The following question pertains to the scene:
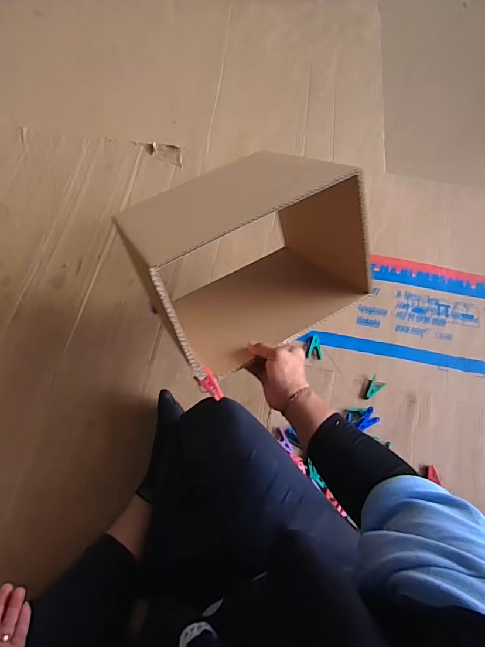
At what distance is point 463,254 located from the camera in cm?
91.7

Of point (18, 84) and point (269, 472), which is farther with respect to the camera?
point (18, 84)

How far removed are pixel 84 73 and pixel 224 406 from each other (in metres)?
1.11

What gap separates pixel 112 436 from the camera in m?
0.74

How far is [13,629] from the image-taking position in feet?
1.61

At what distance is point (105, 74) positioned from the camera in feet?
3.82

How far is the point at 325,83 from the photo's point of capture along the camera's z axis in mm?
1133

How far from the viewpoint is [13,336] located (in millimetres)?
827

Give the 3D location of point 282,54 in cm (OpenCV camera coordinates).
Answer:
(11.9, -79.9, 118.9)

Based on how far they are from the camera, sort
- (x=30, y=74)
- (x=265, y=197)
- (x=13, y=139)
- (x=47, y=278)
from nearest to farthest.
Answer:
1. (x=265, y=197)
2. (x=47, y=278)
3. (x=13, y=139)
4. (x=30, y=74)

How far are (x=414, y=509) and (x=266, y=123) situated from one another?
102.6 centimetres

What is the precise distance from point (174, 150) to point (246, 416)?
0.74 m

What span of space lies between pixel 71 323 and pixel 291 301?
46.6cm

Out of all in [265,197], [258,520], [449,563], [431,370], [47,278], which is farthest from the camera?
[47,278]

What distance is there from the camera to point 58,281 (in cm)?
88.7

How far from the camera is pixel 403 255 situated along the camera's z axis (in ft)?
3.02

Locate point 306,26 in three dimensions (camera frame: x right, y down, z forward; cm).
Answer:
(19.5, -91.1, 122.9)

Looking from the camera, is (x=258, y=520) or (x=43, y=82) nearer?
(x=258, y=520)

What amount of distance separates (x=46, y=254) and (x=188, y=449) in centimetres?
60.4

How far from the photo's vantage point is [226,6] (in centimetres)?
127.0

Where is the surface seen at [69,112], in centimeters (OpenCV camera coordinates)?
(-46.8, -57.1, 108.2)

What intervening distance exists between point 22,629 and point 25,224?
80.6 centimetres

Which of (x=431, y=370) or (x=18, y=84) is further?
(x=18, y=84)
